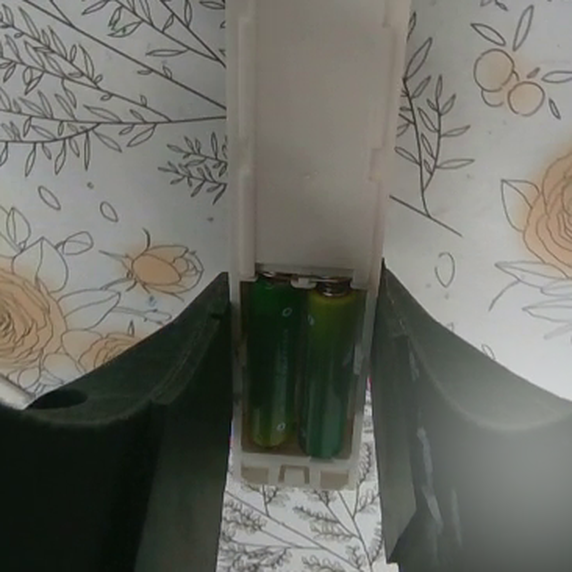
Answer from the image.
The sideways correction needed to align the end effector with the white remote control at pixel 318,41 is 0.3 cm to the right.
